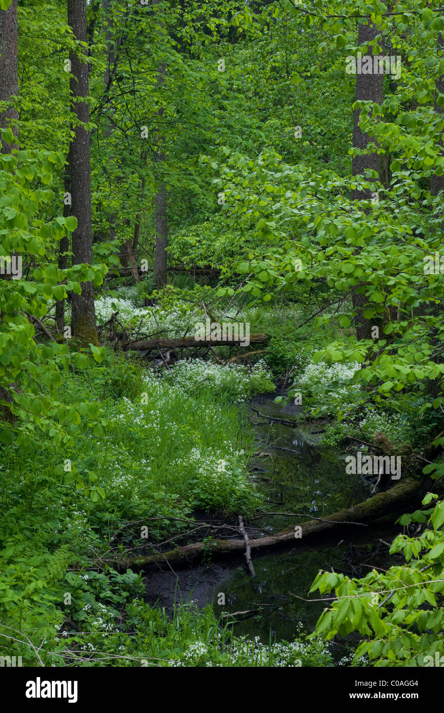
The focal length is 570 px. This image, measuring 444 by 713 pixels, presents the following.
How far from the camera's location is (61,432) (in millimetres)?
4469

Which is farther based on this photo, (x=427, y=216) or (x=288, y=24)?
(x=288, y=24)

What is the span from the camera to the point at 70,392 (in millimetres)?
8875

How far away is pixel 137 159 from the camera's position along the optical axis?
44.5 ft

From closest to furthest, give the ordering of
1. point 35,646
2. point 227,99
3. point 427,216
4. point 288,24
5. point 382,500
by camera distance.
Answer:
point 35,646
point 427,216
point 382,500
point 288,24
point 227,99

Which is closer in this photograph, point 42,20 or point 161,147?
point 42,20

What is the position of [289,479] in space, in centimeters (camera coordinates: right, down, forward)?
(112, 203, 947)

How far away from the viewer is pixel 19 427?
16.3 feet

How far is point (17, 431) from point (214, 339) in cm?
919

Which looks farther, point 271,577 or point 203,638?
point 271,577

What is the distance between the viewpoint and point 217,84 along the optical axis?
15.5 meters

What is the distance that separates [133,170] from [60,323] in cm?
392

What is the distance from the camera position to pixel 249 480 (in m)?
8.95

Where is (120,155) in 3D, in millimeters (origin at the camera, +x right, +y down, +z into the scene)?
(-2370, -4697, 13430)

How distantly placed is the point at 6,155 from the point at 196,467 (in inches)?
201

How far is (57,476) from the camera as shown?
22.6 feet

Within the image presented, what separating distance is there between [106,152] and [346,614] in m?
11.9

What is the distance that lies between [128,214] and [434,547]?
11569 millimetres

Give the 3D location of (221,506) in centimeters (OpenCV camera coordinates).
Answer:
(-1, 206, 787)

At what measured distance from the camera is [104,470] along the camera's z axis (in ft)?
24.0

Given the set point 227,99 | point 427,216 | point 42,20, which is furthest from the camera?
point 227,99

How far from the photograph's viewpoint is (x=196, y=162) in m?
14.6
